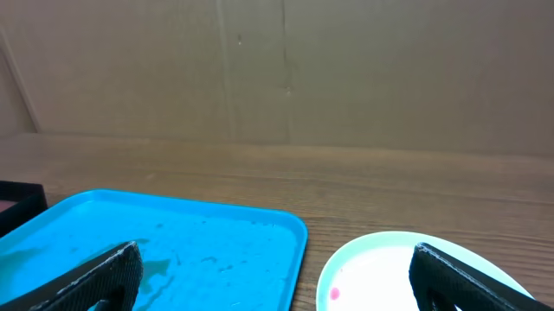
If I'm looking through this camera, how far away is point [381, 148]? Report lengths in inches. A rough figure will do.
~24 in
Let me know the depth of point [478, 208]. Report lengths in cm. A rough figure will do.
~40 cm
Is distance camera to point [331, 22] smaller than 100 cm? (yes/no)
Yes
